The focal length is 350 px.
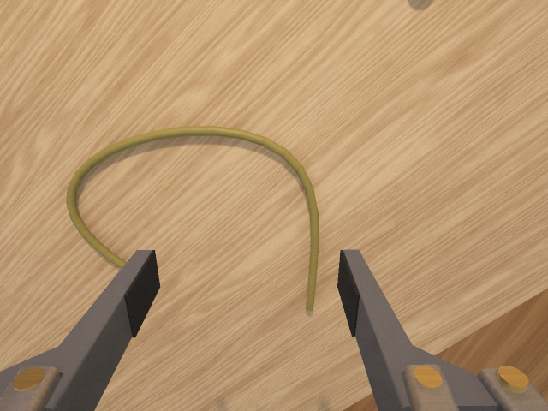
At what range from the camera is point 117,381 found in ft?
0.884

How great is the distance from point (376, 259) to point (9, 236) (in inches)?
9.37

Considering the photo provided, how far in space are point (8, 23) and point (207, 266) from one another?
0.172 metres

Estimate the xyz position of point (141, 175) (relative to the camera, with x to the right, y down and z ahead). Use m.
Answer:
(-0.079, -0.018, 0.209)

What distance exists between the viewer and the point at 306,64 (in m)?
0.185

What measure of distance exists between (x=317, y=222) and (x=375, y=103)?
0.075 m

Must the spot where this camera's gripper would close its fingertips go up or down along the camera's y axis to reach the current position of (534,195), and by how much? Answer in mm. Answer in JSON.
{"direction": "up", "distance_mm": 26}

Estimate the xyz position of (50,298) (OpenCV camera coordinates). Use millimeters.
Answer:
(-155, 65, 243)

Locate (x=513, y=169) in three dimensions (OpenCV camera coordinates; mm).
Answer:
(139, -21, 203)

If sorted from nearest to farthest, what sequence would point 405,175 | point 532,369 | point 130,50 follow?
1. point 130,50
2. point 405,175
3. point 532,369

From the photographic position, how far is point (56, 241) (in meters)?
0.227

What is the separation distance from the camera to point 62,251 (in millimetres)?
229

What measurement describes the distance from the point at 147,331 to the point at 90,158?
0.423 feet

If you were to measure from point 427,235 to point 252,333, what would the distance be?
137 mm

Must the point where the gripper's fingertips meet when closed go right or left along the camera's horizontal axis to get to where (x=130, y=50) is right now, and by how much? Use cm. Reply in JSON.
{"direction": "left", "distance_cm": 6.8}

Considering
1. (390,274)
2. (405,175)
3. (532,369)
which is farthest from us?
(532,369)

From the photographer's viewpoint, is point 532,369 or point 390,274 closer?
point 390,274

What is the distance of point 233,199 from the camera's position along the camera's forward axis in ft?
0.700

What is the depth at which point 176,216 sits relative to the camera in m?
0.218

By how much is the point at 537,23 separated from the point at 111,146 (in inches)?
9.20

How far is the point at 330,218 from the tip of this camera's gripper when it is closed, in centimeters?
11.4

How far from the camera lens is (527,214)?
0.698 ft

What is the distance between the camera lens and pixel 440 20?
176mm

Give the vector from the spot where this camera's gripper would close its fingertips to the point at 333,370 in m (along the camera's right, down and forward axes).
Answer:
(0.053, 0.103, 0.149)

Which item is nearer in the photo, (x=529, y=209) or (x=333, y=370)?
(x=529, y=209)

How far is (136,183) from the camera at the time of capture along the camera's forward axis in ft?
0.693
